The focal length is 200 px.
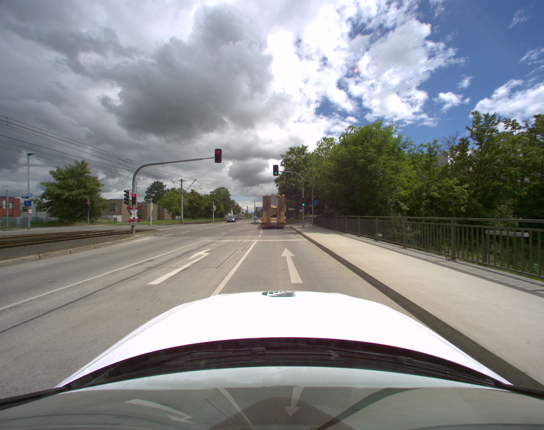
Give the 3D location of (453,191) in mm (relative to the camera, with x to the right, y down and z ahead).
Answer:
(16460, -2006, 18822)

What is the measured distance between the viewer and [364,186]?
16.9 meters

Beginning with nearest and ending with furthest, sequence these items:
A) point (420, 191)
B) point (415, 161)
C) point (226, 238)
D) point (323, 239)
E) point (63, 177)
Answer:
point (323, 239), point (226, 238), point (420, 191), point (415, 161), point (63, 177)

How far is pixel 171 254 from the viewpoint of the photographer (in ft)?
27.2

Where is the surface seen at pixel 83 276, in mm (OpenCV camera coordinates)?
(-5021, 1614, 5305)

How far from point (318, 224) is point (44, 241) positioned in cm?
2092

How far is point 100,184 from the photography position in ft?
104

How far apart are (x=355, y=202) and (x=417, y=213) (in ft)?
17.3

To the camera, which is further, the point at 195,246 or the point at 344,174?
the point at 344,174

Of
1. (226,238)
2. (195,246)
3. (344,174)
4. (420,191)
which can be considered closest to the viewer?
(195,246)

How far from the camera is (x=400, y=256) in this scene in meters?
6.32

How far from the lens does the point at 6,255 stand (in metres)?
7.46

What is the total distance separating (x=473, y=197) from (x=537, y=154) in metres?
7.37

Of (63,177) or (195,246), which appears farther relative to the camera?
(63,177)

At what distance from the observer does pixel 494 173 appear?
58.6 ft

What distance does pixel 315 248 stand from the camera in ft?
29.6

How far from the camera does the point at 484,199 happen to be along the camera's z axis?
18429 mm

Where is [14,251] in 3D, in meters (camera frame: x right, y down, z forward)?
(-10.38, 1.49, 8.07)

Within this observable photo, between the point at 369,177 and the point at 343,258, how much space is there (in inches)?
476

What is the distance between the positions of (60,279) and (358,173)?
16916 mm

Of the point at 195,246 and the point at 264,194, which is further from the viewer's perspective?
the point at 264,194

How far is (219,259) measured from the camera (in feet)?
23.7

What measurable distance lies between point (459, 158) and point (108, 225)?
43.8m
